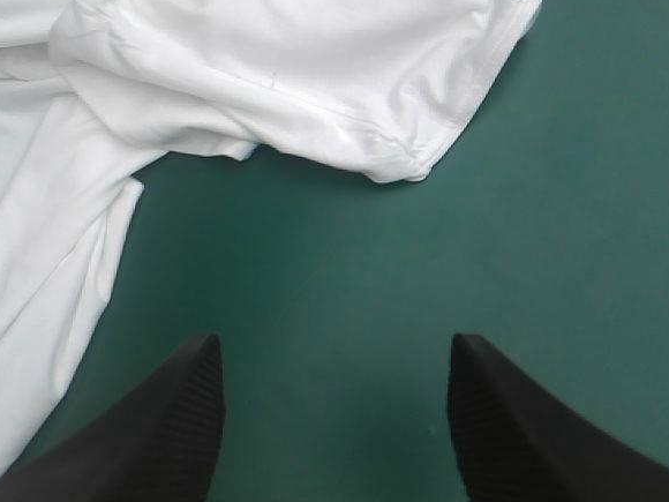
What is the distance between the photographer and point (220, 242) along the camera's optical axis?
35.7 cm

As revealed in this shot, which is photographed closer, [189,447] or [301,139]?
[189,447]

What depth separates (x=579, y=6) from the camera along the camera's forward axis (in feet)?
1.248

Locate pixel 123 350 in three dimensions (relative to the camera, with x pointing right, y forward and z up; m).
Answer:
(-0.125, 0.342, -0.059)

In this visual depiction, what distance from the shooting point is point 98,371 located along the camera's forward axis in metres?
0.339

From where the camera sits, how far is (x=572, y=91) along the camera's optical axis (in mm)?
365

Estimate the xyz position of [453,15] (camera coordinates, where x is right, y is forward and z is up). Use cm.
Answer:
(7.1, 33.4, 13.9)

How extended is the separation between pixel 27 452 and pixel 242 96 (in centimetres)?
24.0

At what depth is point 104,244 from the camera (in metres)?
0.344

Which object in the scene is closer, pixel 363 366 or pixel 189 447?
pixel 189 447

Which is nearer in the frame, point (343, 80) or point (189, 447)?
point (189, 447)

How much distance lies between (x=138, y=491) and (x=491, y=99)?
34.4 centimetres

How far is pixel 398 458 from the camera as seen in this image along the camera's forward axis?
31.7cm

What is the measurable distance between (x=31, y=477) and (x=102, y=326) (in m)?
0.293

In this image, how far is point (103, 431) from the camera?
83 millimetres

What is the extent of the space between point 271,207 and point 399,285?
95mm

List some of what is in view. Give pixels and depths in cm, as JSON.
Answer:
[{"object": "sleeve", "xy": [418, 57], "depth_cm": 33.9}]

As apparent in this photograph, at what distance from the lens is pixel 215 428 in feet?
0.384
